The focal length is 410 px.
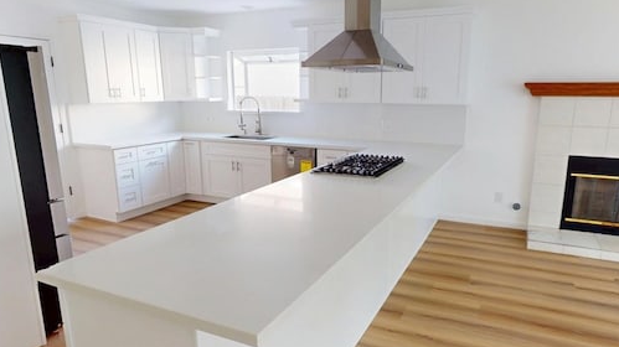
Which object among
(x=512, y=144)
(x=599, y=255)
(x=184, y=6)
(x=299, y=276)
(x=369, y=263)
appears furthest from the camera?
(x=184, y=6)

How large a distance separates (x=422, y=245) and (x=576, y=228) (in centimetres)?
160

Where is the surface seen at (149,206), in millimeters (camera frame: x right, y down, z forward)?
(-1957, 407, 5145)

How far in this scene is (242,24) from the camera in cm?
539

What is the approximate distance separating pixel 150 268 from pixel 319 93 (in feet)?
11.9

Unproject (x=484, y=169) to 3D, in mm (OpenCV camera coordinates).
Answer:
(1905, -46, 4330)

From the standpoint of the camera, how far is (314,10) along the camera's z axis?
484 cm

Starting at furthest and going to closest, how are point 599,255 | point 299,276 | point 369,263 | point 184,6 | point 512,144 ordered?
point 184,6 → point 512,144 → point 599,255 → point 369,263 → point 299,276

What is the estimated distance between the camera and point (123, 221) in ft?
15.7

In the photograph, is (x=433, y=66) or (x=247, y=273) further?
(x=433, y=66)

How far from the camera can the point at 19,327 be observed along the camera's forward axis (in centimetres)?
238

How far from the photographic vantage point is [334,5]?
185 inches

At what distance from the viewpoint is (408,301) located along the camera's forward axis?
113 inches

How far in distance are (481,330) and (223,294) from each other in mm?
2009

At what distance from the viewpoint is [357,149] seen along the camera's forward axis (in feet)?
14.1

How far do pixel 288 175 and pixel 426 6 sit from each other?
7.82 ft

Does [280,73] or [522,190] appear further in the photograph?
[280,73]

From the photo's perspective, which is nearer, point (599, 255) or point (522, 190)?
point (599, 255)

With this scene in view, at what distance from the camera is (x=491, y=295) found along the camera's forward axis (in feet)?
9.61

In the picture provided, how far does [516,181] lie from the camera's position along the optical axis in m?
4.21

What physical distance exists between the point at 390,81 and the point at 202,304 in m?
3.67

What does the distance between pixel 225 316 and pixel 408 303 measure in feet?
6.94

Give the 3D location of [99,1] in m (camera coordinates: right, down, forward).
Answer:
(-2.37, -1.95, 4.81)
